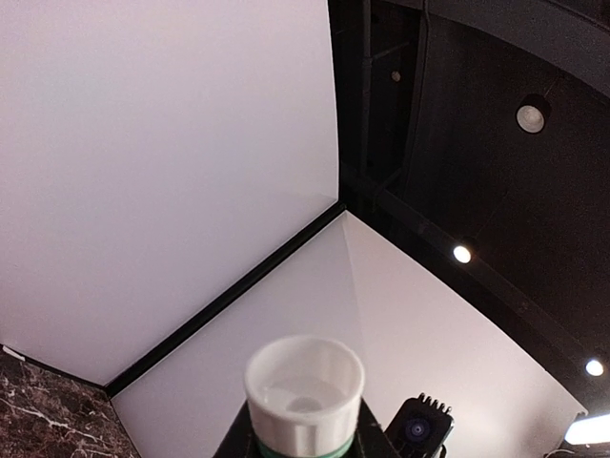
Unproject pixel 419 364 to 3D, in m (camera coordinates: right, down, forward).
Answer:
(0.318, 0.348, 0.758)

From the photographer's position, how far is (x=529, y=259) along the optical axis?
2.357 m

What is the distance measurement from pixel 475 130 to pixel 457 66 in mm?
527

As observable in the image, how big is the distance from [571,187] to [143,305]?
2.635 m

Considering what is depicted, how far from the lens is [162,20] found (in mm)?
383

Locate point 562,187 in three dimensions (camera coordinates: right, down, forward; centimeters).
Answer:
(195.1, -31.3, 183.8)

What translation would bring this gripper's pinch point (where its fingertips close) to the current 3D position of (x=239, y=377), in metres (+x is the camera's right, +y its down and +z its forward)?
(-0.157, 0.341, 0.720)

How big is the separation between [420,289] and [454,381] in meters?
0.277

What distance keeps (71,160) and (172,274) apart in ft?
1.271

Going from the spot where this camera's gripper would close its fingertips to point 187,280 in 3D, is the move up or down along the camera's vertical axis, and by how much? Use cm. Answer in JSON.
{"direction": "down", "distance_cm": 7.1}

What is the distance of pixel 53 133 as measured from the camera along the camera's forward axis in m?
0.371

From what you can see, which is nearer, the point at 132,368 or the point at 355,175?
the point at 132,368

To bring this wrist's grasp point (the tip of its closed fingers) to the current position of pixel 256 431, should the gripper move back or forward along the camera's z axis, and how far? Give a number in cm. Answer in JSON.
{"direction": "back", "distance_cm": 2.8}

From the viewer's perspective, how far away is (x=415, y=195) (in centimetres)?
306.3

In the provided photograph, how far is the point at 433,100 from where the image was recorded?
93.60 inches

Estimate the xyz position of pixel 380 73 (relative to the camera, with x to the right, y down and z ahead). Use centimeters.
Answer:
(70.4, -131.1, 248.1)

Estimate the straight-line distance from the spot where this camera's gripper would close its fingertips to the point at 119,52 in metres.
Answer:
0.488

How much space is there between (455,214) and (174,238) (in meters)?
2.826

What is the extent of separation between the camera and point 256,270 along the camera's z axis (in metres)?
0.973

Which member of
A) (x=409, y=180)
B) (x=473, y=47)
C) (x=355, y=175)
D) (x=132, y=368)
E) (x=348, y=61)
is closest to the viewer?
(x=132, y=368)

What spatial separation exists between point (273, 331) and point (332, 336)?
0.539 feet

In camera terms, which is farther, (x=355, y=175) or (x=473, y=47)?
(x=355, y=175)

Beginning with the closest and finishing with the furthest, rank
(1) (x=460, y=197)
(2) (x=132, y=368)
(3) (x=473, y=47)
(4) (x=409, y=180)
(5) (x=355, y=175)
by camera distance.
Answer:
(2) (x=132, y=368) → (3) (x=473, y=47) → (1) (x=460, y=197) → (4) (x=409, y=180) → (5) (x=355, y=175)

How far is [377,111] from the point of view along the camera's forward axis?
2776mm

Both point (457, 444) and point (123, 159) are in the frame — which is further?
point (457, 444)

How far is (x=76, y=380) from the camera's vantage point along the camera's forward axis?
65.0 centimetres

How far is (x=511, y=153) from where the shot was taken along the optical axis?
2097mm
